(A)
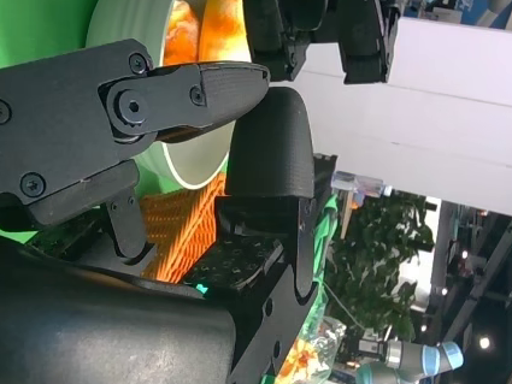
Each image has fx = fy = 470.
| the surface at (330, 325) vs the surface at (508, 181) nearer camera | surface at (330, 325) |
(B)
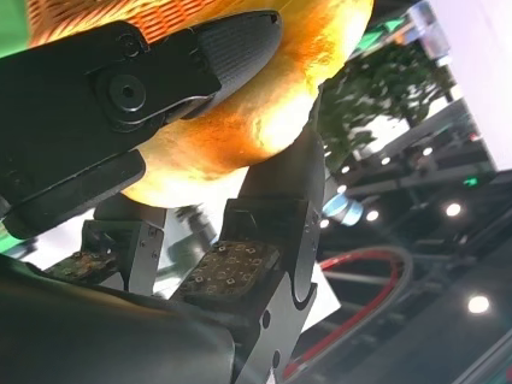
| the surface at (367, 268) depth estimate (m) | 5.66 |
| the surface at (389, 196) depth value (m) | 5.65 |
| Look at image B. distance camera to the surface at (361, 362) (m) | 4.11 |
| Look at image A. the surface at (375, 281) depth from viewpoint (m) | 4.35 |
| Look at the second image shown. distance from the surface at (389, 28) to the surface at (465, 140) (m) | 4.53 |
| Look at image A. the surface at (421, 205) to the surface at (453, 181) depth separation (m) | 1.87 |
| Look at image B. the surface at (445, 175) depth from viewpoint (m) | 5.49 |
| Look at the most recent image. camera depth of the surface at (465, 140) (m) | 5.33 |
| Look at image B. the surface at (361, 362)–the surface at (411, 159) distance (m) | 2.55 |
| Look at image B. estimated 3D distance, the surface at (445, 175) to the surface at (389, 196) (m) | 0.66 |
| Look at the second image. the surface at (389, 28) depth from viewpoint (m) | 1.27 |
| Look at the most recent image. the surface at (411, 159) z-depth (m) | 5.56 |
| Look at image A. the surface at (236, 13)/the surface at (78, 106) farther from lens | surface at (236, 13) |
